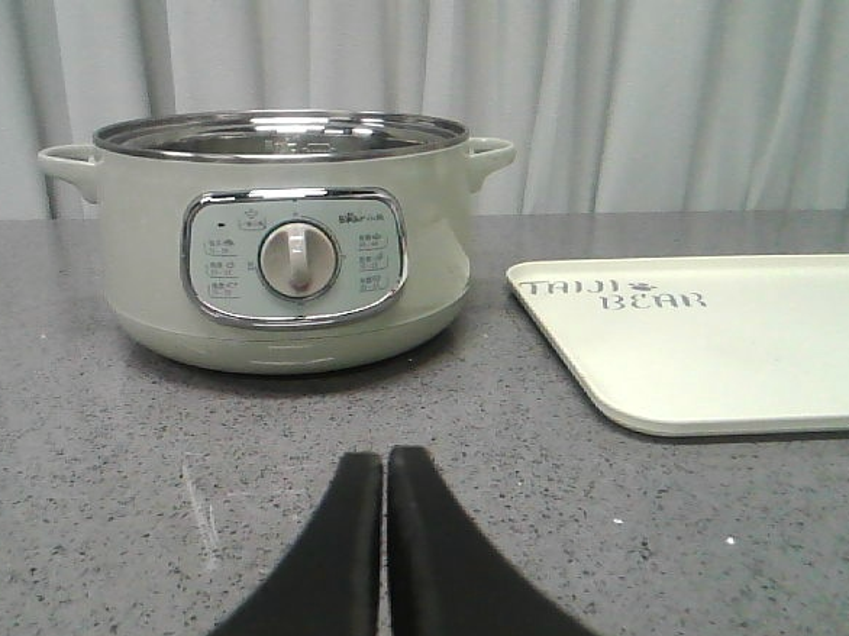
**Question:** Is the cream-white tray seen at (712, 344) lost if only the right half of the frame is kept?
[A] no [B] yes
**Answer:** [A]

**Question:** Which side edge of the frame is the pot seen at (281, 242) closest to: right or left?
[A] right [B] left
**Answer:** [B]

